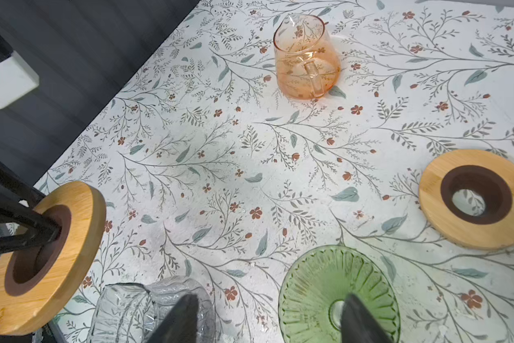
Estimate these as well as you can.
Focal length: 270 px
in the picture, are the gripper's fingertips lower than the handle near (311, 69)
yes
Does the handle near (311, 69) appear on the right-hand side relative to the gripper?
yes
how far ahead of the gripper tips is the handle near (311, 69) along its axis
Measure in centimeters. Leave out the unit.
31.8
